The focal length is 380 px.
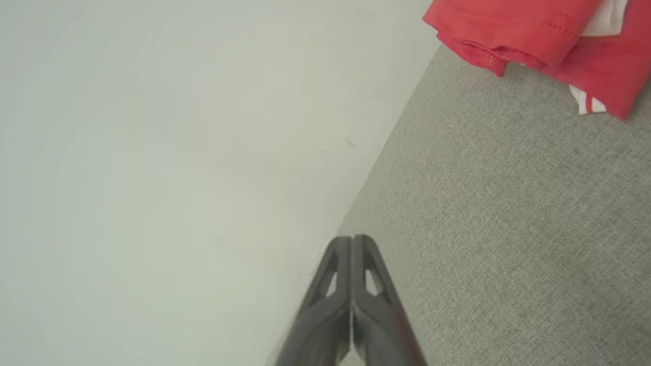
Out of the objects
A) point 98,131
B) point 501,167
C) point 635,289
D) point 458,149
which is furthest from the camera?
point 98,131

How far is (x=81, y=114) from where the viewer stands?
48.7 cm

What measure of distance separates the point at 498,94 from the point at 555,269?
0.151 m

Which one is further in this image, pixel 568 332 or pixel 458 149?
pixel 458 149

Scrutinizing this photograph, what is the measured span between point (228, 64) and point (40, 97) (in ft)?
0.705

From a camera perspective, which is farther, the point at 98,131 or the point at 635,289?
the point at 98,131

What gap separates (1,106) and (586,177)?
0.588 meters

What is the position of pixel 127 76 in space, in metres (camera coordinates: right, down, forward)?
(-0.224, -0.119, 0.476)

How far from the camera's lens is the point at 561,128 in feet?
0.676

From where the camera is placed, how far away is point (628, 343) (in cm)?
12.8

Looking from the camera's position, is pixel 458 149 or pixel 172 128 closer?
pixel 458 149

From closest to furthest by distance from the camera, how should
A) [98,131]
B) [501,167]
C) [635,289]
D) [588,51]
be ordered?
[635,289] → [588,51] → [501,167] → [98,131]

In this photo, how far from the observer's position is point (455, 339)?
0.699 feet

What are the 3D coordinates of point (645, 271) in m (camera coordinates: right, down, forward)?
(0.126, 0.034, 0.133)

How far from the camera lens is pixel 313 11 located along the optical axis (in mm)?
478

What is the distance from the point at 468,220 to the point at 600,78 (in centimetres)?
11.7

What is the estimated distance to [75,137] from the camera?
0.497 meters

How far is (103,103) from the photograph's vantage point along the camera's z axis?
0.486m

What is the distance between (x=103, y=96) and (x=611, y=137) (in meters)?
0.504

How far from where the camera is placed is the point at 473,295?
8.48 inches

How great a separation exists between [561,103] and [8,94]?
56.2 centimetres

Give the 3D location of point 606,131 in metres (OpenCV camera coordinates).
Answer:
(0.136, -0.026, 0.177)

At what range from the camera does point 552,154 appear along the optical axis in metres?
0.204
